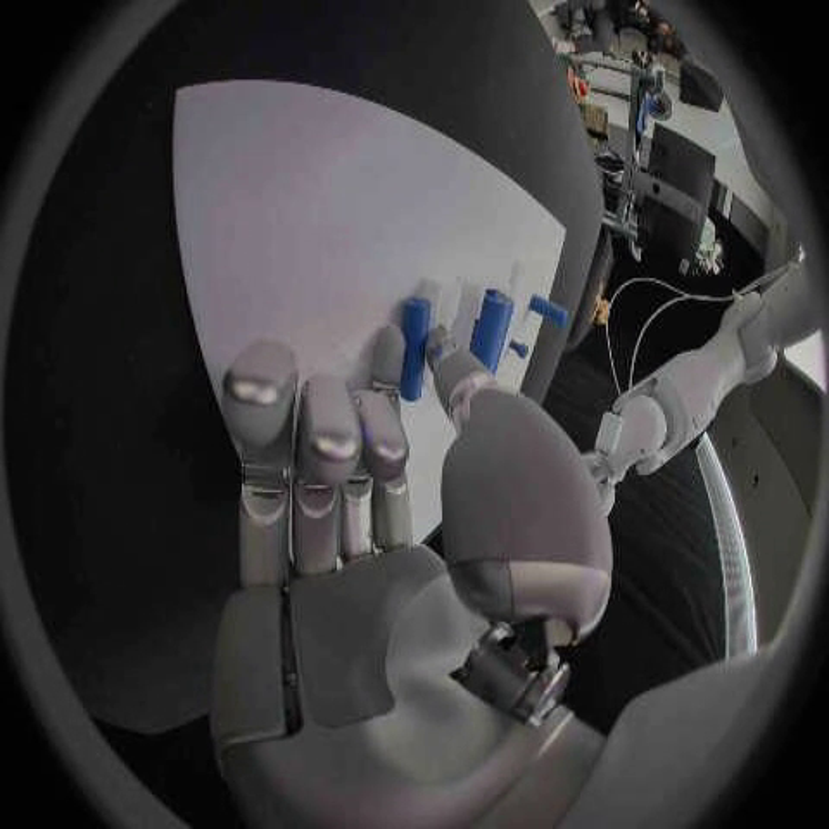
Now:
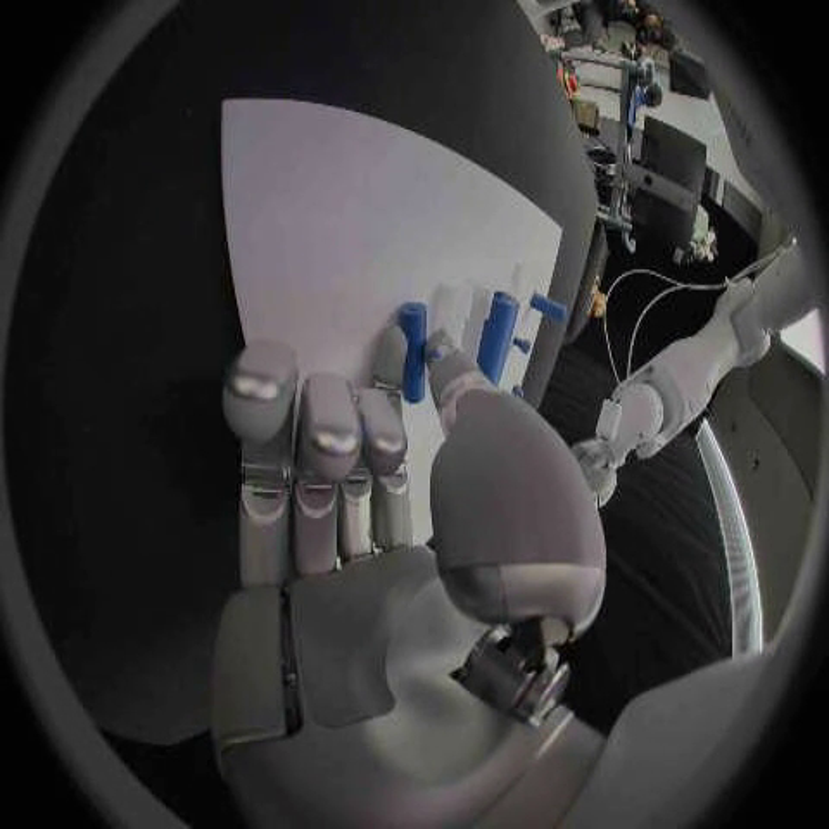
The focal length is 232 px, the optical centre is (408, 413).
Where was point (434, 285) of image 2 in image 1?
[417, 280]
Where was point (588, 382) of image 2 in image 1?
[589, 391]
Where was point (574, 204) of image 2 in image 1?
[578, 205]
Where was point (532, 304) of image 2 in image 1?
[532, 306]
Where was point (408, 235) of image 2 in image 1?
[388, 224]
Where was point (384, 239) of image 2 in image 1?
[359, 227]
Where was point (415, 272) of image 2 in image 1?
[396, 264]
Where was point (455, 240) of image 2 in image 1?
[443, 232]
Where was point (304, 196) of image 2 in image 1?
[269, 182]
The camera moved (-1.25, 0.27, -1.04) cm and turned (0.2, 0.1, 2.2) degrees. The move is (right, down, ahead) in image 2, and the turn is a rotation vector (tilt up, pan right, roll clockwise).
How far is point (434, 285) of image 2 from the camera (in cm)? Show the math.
Same point in image 1: (417, 280)
Lens distortion: too large to triangulate
Estimated depth ≈ 13.6 cm
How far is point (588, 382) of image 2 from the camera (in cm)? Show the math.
Same point in image 1: (589, 391)
Lens distortion: too large to triangulate
Estimated depth ≈ 176.1 cm
